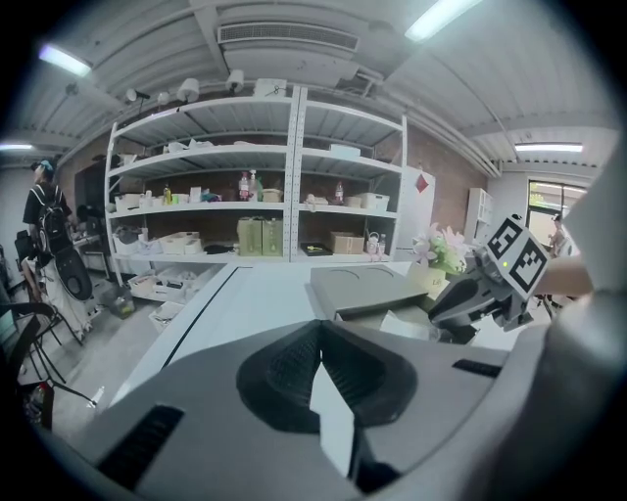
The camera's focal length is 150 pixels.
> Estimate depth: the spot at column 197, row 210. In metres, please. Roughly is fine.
The depth is 1.44 metres.
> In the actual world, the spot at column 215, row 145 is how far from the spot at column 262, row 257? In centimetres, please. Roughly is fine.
Close to 149 centimetres.
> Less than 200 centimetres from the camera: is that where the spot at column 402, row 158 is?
yes
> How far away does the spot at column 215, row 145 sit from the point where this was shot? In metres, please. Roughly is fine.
Around 1.30 metres.
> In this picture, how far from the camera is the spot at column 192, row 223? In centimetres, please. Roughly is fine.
Depth: 146 centimetres.
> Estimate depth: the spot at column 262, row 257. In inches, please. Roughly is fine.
45 inches.
